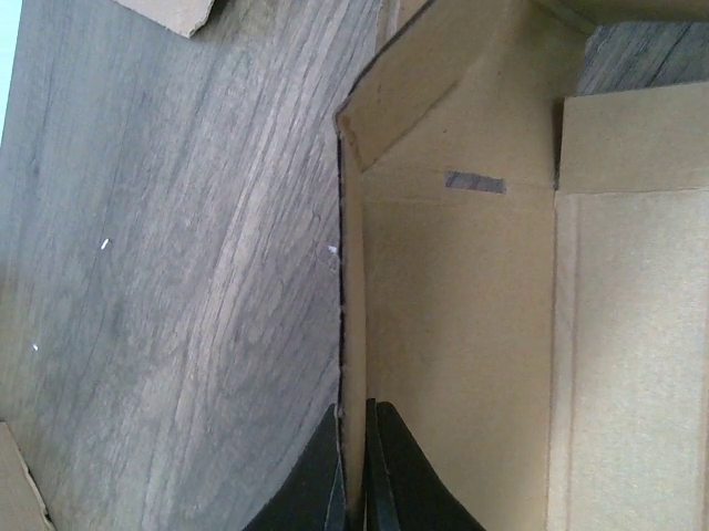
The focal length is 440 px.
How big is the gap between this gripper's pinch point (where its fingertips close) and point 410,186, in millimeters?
75

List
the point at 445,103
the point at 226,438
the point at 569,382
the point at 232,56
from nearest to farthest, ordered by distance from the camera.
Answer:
the point at 445,103 → the point at 569,382 → the point at 232,56 → the point at 226,438

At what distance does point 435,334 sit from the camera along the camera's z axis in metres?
0.141

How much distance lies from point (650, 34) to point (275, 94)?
175mm

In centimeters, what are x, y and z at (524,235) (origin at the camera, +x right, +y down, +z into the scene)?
(5.9, -1.2, 15.4)

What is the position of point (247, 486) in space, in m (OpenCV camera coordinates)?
(-0.071, 0.138, 0.274)

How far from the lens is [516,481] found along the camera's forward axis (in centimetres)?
15.9

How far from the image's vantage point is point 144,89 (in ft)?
1.020

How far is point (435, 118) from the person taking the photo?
134 millimetres

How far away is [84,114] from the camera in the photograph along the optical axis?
0.361 metres

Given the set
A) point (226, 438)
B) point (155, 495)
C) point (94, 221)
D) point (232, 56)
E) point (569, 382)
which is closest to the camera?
point (569, 382)

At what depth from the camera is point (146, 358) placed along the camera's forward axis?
1.078ft

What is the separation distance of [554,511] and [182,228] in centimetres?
26.4

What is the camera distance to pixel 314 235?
232 mm

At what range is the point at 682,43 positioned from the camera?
0.142 m

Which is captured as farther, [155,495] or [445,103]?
[155,495]

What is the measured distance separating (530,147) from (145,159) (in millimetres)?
272

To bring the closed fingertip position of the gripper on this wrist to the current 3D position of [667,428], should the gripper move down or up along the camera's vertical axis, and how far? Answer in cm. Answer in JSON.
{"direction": "down", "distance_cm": 1.8}

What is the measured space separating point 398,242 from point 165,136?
0.772ft

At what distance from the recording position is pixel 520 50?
0.144m

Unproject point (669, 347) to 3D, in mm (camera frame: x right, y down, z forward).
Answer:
(102, 26, 142)

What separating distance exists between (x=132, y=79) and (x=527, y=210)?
0.305 meters

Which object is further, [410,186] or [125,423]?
[125,423]

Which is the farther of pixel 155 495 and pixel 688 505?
pixel 155 495

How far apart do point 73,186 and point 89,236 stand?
5.0 centimetres

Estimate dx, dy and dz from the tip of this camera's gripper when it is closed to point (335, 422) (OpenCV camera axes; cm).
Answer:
(-0.5, -0.6, -1.5)

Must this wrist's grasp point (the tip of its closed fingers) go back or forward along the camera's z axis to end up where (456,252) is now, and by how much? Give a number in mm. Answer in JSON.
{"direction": "forward", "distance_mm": 51}
